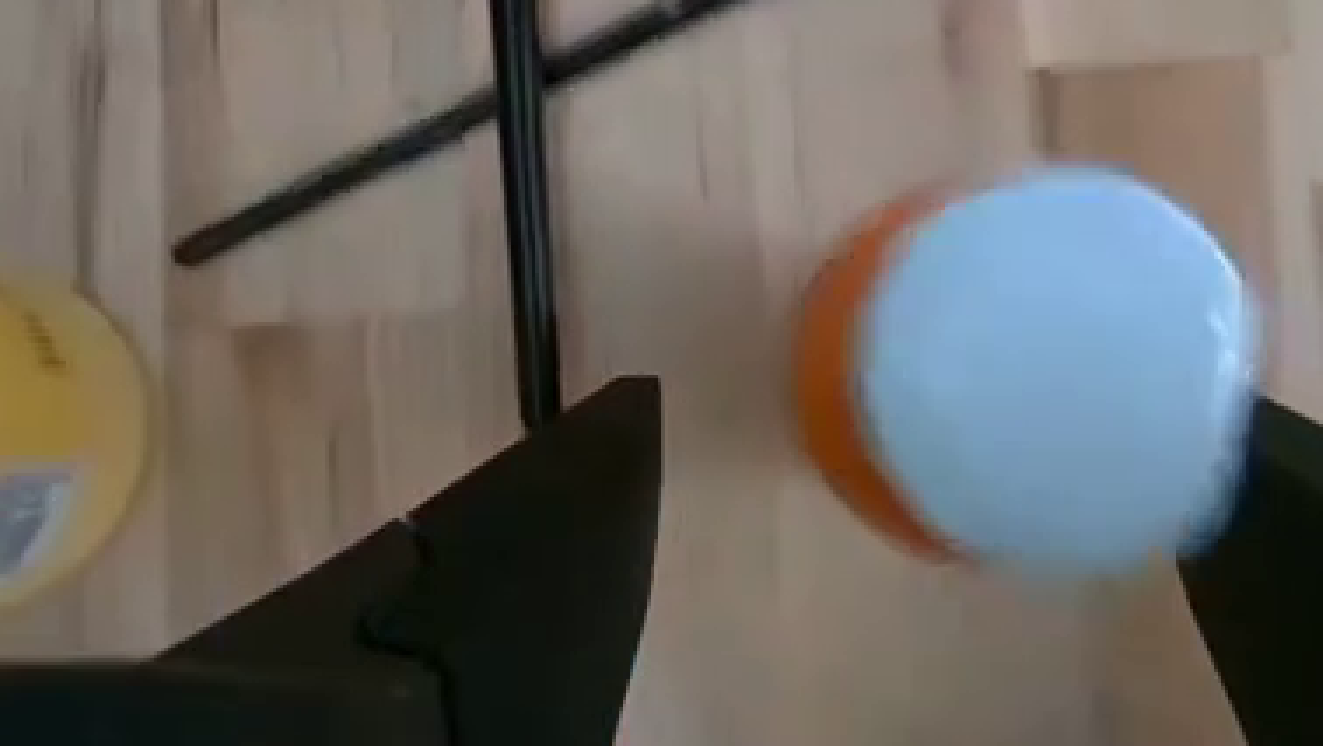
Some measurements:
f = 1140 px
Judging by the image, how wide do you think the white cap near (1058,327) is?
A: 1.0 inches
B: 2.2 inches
A: 1.0 inches
